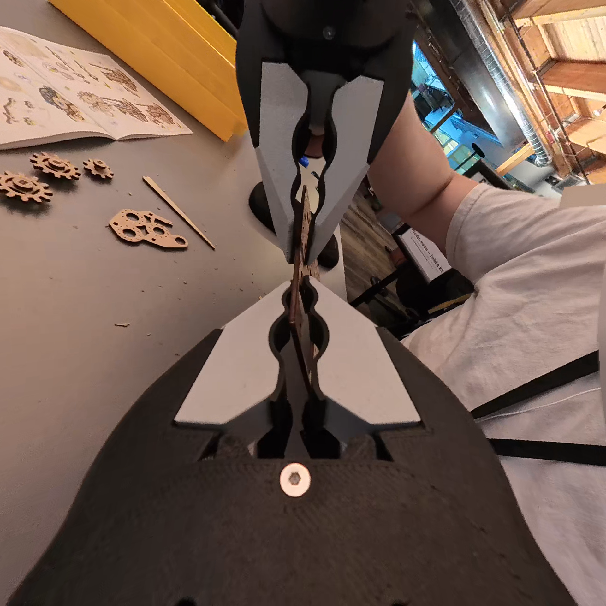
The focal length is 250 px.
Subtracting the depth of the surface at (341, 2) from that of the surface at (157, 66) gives 0.261 m.
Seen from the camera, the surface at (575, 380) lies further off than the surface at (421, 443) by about 0.174 m.
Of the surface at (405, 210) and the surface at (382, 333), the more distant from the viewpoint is the surface at (405, 210).
